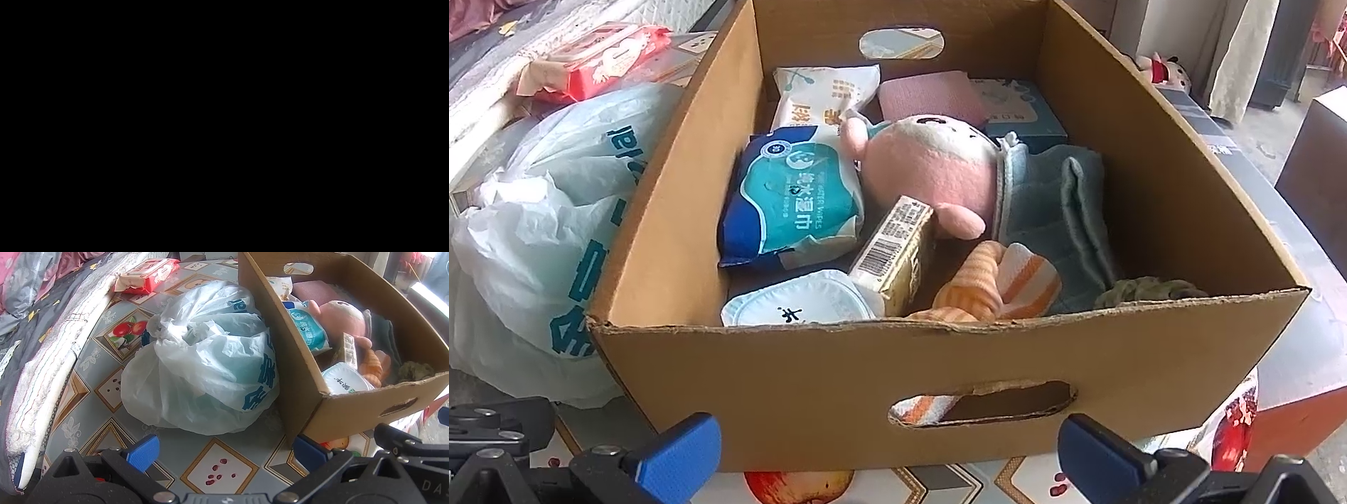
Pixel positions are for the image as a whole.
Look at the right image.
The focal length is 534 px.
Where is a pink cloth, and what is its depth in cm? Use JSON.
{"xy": [929, 98], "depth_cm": 43.5}
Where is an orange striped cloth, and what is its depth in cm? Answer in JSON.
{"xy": [993, 286], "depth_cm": 27.3}
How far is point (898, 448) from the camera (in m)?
0.239
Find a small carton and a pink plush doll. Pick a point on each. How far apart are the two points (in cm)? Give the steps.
Small carton: at (894, 258), depth ≈ 27.5 cm
Pink plush doll: at (938, 174), depth ≈ 30.6 cm
Offset in the image plane ≈ 5.8 cm
Depth offset = 30.6 − 27.5 = 3.1 cm
Distance = √(offset in the image plane² + depth offset²) = √(5.8² + 3.1²) = 6.6 cm
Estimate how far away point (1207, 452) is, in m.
0.289
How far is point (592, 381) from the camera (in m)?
0.248
